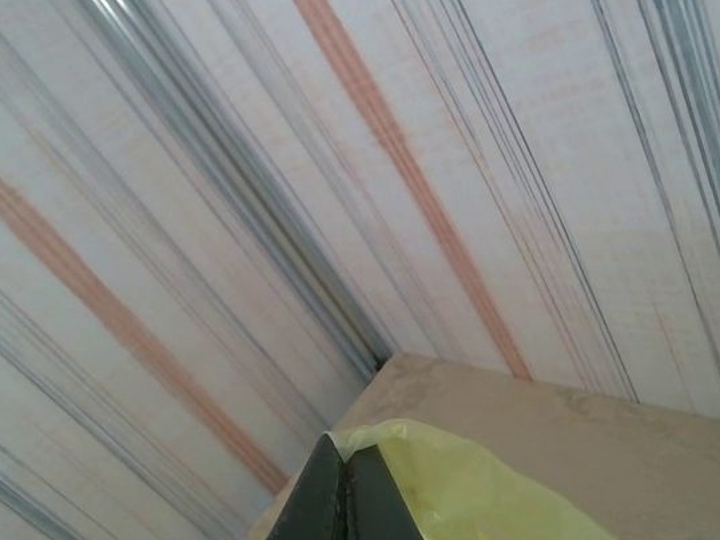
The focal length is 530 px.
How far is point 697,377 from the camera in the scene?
0.477m

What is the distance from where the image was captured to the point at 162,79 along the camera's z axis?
69.2cm

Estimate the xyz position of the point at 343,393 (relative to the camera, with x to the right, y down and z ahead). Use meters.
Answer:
(-0.027, 0.207, 0.878)

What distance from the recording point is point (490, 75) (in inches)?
16.09

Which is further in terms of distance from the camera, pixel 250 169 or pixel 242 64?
pixel 250 169

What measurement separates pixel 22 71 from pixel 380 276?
501mm

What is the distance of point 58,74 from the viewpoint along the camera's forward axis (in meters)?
0.619

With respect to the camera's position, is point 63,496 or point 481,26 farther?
point 63,496

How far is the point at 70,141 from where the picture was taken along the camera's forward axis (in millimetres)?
630

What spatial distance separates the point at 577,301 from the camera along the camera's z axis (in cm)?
51.4

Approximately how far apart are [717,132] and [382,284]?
46.0 cm

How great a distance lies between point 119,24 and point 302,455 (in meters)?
0.667

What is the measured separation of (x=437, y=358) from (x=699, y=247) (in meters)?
0.440

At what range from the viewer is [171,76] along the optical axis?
2.287 feet

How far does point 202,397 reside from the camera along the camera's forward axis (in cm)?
73.6

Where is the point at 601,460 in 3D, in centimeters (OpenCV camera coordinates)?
(23.9, 18.8, 52.1)

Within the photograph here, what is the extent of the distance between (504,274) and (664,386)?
0.184 metres

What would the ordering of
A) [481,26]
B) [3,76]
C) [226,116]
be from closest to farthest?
[481,26]
[3,76]
[226,116]

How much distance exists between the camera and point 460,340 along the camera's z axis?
704 mm

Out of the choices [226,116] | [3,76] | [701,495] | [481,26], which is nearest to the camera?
[481,26]

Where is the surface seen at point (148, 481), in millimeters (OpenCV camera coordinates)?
(-287, 288, 694)

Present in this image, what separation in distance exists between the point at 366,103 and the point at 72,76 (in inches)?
14.98
